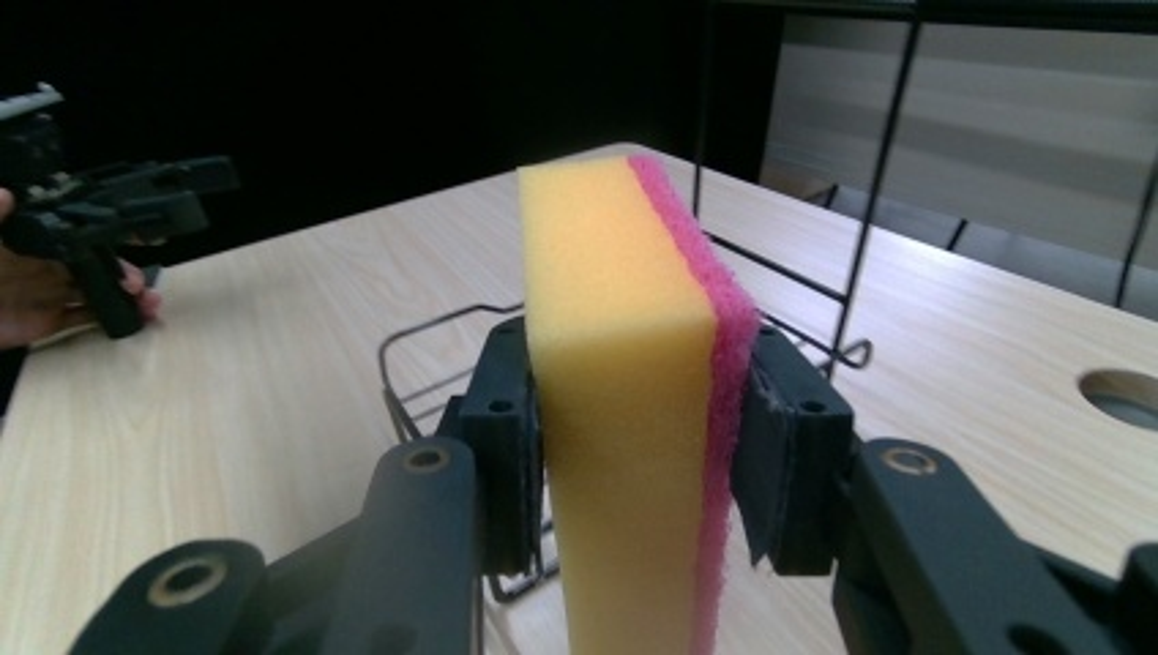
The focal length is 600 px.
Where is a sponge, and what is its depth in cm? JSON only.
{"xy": [640, 312], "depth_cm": 7.9}
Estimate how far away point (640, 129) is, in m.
1.125
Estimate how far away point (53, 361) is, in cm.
41.3
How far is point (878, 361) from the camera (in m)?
0.338
